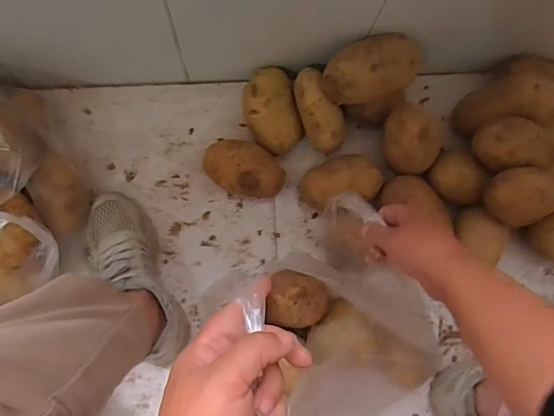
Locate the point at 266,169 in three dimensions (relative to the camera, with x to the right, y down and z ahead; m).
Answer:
(-0.015, -0.054, 0.622)

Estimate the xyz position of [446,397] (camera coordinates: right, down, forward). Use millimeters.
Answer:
(228, 256, 615)

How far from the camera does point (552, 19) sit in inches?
23.40

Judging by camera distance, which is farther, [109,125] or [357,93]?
[109,125]

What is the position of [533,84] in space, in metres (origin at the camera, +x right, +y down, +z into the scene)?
(0.335, -0.163, 0.607)

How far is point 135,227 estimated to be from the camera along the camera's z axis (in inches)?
24.02

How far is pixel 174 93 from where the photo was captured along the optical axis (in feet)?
2.258

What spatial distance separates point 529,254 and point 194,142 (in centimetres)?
53.6

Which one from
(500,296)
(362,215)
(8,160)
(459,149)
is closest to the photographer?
(500,296)

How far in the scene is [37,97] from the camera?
24.21 inches

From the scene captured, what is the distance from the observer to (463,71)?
0.707 meters

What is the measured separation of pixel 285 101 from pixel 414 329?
344 millimetres

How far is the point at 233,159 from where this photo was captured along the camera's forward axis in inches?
24.03

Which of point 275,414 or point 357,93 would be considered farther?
point 357,93

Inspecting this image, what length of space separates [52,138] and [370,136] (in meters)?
0.472

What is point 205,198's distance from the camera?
2.205 ft

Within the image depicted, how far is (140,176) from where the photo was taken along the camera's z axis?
663 millimetres

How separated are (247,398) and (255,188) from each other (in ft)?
1.384

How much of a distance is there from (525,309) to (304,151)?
1.418ft

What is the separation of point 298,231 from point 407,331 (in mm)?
216

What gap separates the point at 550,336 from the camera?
11.20 inches

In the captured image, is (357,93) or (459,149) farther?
(459,149)

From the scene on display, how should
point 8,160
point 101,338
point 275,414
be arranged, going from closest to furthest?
1. point 275,414
2. point 101,338
3. point 8,160
